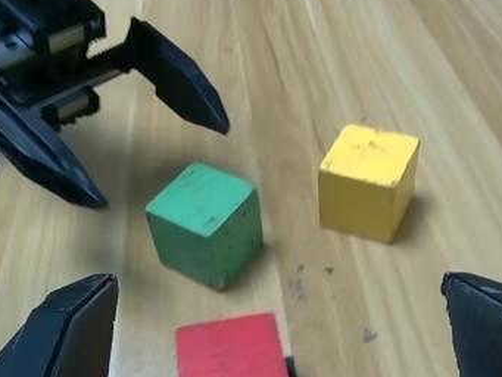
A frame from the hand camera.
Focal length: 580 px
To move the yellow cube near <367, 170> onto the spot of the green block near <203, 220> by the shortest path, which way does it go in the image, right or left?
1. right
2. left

2

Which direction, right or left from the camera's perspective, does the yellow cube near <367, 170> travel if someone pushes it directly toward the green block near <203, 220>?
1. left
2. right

1

